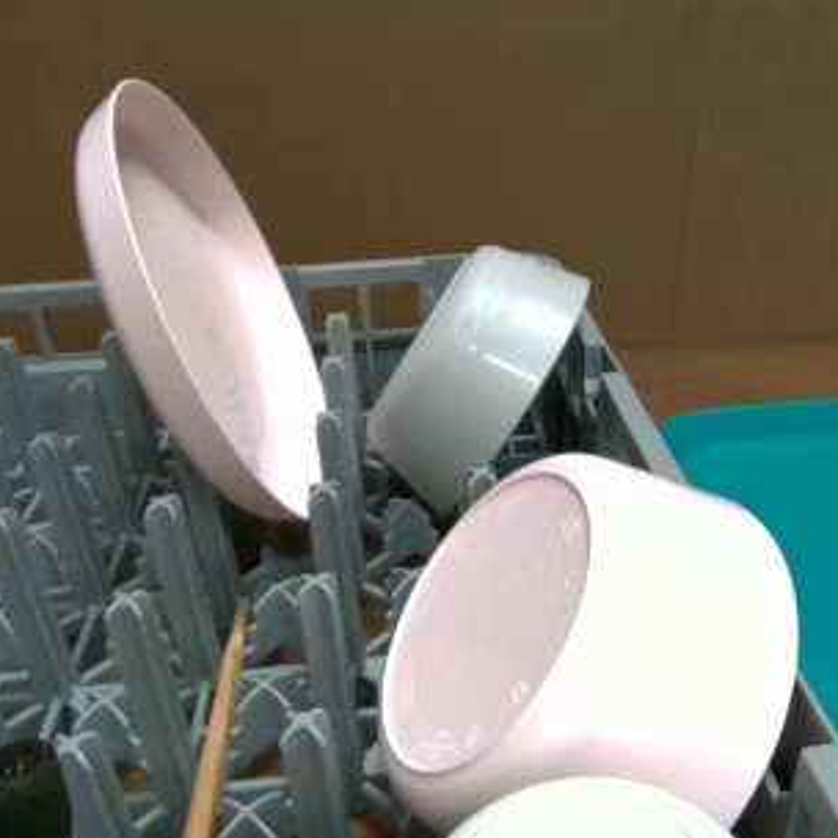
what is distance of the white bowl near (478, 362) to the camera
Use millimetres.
Roughly 329 millimetres from the viewpoint.

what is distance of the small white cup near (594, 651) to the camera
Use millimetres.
Roughly 185 millimetres from the viewpoint.

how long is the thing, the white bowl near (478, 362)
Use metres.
close to 0.100 metres

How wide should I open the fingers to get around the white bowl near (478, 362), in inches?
My estimate is 1.9 inches.

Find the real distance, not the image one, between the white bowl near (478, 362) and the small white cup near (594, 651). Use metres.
Around 0.165 metres, point to point.

